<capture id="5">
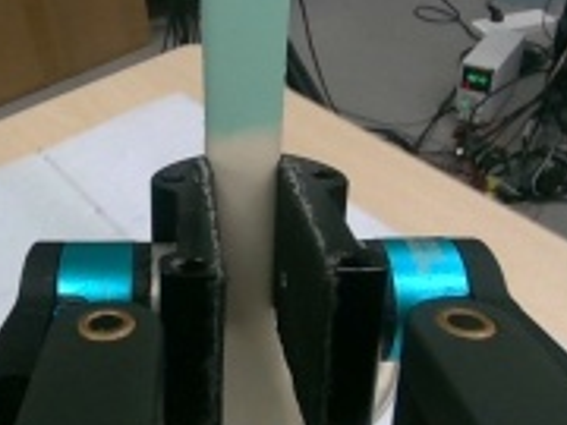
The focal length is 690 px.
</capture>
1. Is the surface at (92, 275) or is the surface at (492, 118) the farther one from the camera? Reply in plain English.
The surface at (492, 118) is further away.
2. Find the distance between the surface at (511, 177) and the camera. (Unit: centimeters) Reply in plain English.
Around 155 centimeters.
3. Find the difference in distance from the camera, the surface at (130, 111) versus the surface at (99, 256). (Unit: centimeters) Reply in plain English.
Looks like 48 centimeters.
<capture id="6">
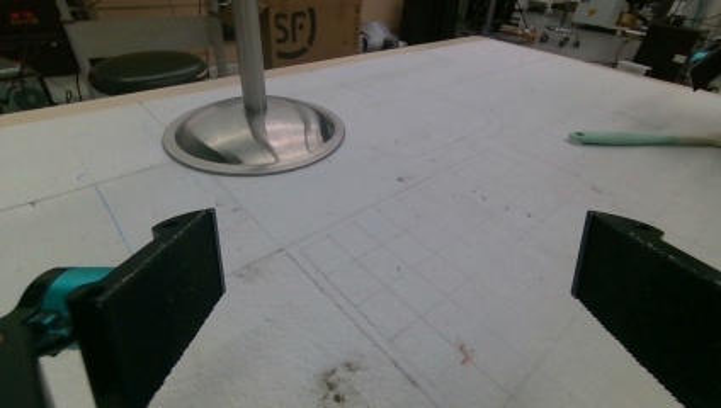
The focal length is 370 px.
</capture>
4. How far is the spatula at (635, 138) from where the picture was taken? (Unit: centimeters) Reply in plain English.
It's about 34 centimeters away.
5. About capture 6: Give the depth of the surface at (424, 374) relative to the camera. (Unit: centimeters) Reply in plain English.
The surface at (424, 374) sits about 15 centimeters away.
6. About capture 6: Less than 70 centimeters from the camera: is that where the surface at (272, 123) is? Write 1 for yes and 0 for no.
1
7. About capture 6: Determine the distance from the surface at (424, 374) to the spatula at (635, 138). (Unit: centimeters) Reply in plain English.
Looks like 33 centimeters.
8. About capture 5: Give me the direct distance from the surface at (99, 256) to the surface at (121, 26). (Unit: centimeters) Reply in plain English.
About 206 centimeters apart.
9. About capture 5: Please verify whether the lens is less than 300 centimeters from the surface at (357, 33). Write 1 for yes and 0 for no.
1
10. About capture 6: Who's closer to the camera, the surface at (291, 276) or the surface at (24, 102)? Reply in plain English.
The surface at (291, 276), by the look of it.
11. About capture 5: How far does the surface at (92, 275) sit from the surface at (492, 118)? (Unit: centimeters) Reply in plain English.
I'd say 171 centimeters.
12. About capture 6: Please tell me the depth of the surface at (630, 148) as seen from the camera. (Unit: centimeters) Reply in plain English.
34 centimeters from the camera.
